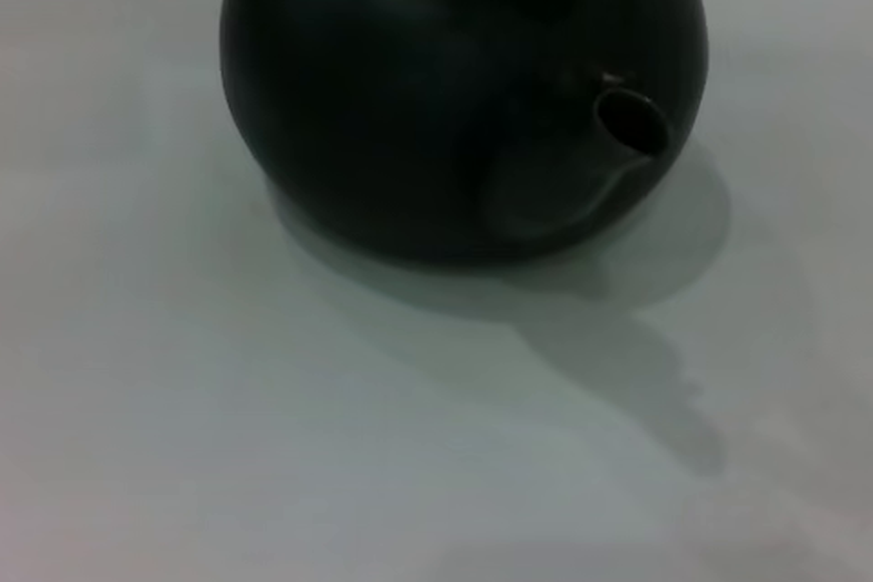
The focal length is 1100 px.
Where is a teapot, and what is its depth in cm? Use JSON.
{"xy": [458, 64], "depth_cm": 25.0}
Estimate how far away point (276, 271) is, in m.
0.298
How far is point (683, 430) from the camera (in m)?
0.266
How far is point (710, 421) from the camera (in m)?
0.270
